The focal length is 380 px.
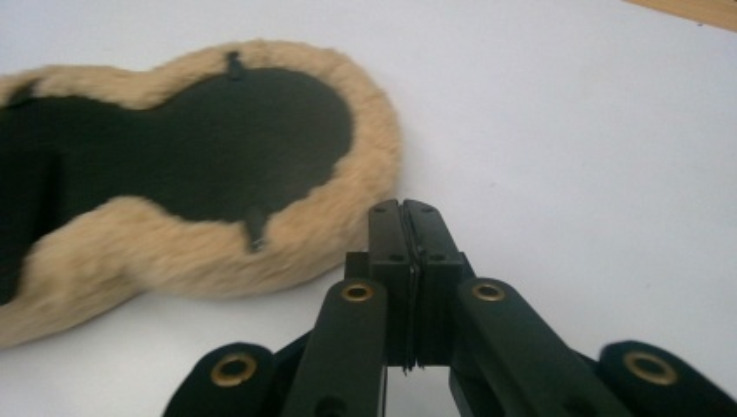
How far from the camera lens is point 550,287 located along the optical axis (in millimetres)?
144

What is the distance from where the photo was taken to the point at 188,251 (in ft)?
0.405

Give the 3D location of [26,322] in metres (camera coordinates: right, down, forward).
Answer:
(-0.110, 0.037, 0.121)

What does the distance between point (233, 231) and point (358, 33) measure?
0.593 feet

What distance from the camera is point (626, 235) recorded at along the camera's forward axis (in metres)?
0.158

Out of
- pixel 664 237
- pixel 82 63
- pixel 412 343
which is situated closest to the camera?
pixel 412 343

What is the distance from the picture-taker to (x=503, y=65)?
225 millimetres

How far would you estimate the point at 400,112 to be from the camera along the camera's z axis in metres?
0.201

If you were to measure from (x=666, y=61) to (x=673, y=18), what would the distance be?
57 millimetres

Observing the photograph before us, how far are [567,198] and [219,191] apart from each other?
14.4cm

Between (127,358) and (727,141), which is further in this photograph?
(727,141)

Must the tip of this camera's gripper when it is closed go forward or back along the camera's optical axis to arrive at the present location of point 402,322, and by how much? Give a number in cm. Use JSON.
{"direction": "back", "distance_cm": 3.7}

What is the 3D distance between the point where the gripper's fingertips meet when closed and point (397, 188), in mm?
61

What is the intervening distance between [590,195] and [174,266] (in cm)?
17.1

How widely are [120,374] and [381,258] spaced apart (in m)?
0.109

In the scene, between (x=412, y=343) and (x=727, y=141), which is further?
(x=727, y=141)

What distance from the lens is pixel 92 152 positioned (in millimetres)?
138

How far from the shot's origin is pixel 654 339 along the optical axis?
133mm

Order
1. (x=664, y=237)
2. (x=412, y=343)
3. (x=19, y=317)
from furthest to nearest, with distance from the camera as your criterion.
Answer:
(x=664, y=237) → (x=19, y=317) → (x=412, y=343)

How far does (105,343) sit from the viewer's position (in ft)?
0.433

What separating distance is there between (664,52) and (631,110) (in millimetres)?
69

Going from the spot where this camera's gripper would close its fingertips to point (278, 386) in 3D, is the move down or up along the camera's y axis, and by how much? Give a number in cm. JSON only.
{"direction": "down", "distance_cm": 2.0}

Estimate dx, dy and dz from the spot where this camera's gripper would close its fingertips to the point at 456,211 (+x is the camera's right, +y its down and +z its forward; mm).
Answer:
(30, -5, 52)

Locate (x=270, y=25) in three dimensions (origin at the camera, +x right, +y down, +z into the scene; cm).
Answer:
(-6.4, -12.1, 24.9)

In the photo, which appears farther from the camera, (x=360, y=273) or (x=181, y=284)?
(x=181, y=284)

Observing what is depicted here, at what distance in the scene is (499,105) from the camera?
205 mm

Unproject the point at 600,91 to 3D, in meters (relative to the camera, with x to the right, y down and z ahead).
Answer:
(0.132, -0.066, 0.212)
